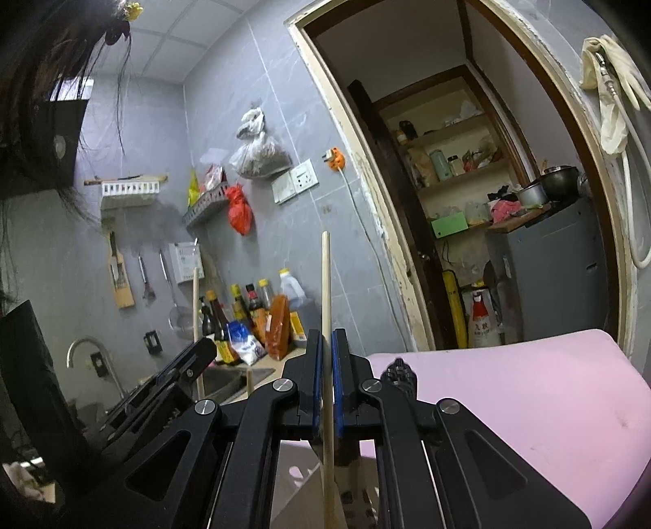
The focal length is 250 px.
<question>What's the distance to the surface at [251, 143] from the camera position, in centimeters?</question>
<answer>73.7</answer>
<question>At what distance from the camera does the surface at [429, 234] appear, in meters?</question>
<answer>1.494</answer>
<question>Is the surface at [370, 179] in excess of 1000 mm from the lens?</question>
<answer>no</answer>
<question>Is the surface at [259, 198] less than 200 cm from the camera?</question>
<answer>yes</answer>
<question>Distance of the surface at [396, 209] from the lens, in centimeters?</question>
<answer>69.9</answer>
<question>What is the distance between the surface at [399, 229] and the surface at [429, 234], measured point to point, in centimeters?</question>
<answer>95.4</answer>
